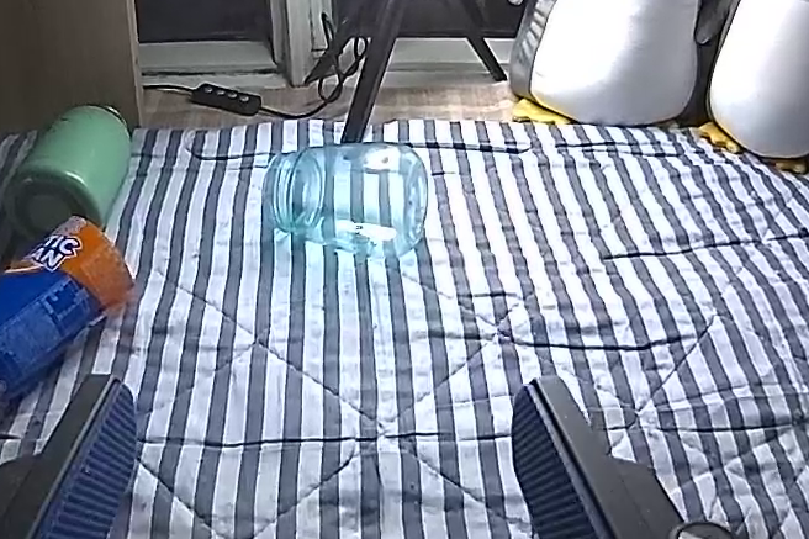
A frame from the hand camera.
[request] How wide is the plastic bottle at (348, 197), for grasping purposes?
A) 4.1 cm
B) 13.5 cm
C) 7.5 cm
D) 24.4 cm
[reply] C
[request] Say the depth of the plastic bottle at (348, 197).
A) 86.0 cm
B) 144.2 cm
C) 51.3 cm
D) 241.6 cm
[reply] C
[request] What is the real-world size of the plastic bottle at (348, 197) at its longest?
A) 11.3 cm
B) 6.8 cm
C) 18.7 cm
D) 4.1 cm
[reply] A
